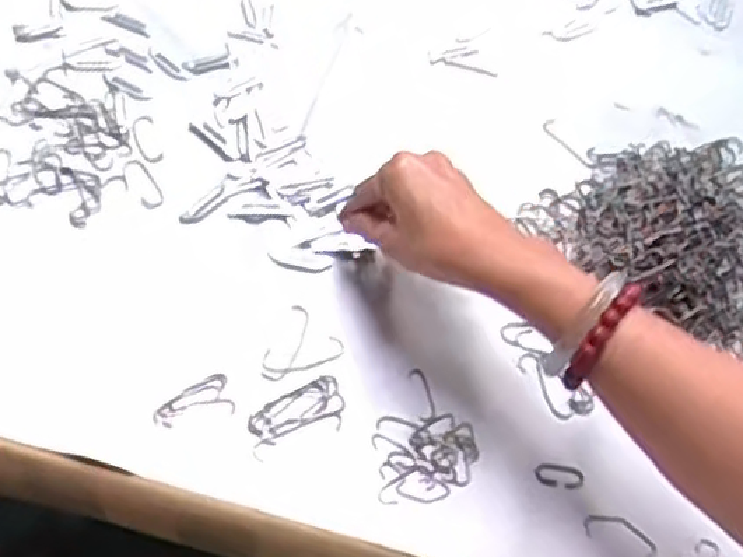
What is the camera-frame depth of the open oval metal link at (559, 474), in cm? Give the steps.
Opposite edges: (533, 473), (585, 479)
Real span across the view ≈ 3.0 cm
Apparent span = √((585 - 533)² + (479 - 473)²) = 52 px
Focal length ≈ 890 px
Depth = focal length × real span / apparent span = 890 × 3.0 / 52 = 51.3 cm
